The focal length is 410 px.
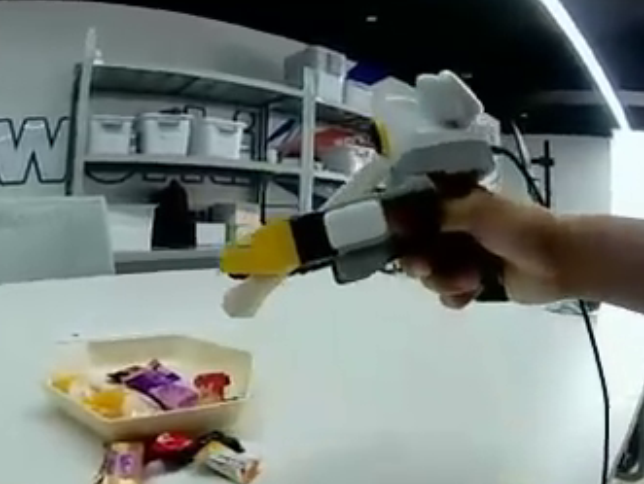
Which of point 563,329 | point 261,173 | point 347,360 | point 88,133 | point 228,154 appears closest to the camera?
point 347,360

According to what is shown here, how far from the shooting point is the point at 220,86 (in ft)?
8.647

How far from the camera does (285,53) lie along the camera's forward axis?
137.22 inches

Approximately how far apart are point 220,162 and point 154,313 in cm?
184.2

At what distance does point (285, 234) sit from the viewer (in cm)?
22.9

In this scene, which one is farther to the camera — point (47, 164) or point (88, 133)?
point (47, 164)

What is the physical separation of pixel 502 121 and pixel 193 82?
172.56 inches

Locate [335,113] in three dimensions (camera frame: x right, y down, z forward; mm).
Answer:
(136, -1071, 3315)

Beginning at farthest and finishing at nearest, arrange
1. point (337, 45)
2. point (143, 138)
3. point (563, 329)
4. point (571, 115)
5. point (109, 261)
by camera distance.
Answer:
point (571, 115)
point (337, 45)
point (143, 138)
point (109, 261)
point (563, 329)

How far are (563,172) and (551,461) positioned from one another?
18.866ft

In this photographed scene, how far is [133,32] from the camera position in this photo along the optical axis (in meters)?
2.571

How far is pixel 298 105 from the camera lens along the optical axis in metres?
3.148

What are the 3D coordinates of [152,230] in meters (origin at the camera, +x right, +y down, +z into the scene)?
(-1.098, -0.101, 2.536)

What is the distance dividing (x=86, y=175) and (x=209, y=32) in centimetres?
153.5

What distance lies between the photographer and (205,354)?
43.9cm

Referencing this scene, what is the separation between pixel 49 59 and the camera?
2189mm

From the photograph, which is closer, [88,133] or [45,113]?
[88,133]

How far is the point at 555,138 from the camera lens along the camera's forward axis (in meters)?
5.046

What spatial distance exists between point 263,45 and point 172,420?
361.5 cm

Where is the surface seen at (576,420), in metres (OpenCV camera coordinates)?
(0.290, 0.176, 0.357)

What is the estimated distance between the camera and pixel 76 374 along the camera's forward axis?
12.85 inches

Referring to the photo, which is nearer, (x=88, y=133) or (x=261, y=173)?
(x=88, y=133)

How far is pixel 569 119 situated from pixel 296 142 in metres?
3.956
